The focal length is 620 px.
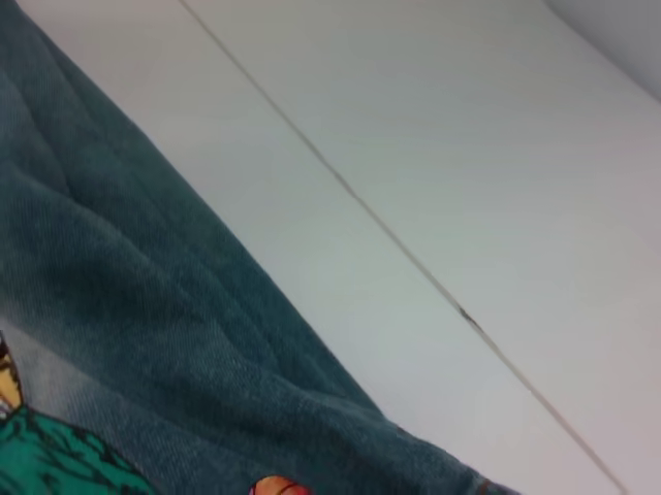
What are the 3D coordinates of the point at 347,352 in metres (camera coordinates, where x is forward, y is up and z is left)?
(0.271, -0.045, -0.005)

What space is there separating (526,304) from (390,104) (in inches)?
7.06

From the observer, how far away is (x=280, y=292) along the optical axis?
0.276 meters

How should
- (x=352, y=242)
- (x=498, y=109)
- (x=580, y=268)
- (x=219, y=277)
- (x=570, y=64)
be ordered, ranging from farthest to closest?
(x=570, y=64)
(x=498, y=109)
(x=580, y=268)
(x=352, y=242)
(x=219, y=277)

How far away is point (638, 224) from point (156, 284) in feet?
1.322

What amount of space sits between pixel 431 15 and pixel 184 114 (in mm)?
362

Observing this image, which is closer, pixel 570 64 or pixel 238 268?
pixel 238 268

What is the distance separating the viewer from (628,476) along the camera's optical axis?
29.8cm

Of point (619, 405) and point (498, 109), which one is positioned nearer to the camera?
point (619, 405)

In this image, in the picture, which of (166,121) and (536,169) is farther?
(536,169)

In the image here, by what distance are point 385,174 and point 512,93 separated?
24.3 centimetres

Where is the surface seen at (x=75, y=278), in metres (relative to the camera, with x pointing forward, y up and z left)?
(0.221, -0.011, 0.091)

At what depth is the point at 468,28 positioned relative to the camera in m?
0.636

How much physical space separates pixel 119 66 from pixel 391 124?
0.180 m

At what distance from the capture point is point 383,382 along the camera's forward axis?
27.0cm

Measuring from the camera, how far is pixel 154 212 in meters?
0.270

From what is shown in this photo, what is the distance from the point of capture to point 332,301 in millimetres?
289

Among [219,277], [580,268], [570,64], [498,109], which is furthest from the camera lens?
[570,64]

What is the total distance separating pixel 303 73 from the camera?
42.4 centimetres

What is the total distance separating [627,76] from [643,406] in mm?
502

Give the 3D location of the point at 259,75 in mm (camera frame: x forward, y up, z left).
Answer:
(397, 110, 49)

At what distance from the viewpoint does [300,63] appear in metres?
0.432

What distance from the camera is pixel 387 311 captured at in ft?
0.986
